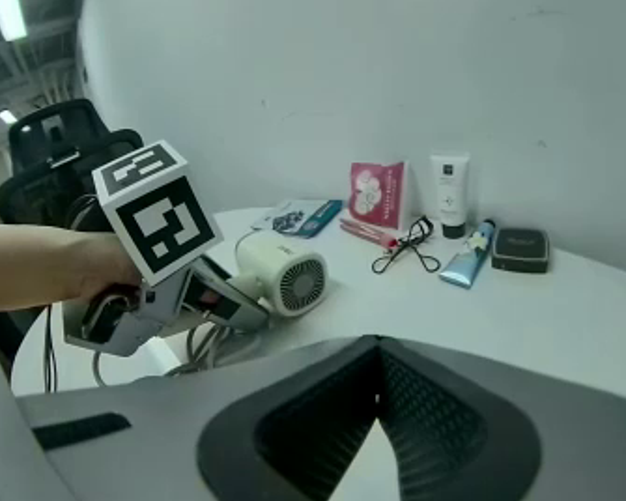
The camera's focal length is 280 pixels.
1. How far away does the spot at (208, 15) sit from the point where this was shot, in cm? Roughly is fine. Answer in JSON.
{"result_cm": 51}
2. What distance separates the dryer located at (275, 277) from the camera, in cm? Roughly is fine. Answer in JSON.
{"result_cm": 29}
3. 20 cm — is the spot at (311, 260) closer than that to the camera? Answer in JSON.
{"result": false}
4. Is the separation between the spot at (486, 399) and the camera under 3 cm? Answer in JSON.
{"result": false}
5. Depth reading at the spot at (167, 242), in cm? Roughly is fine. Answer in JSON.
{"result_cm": 19}
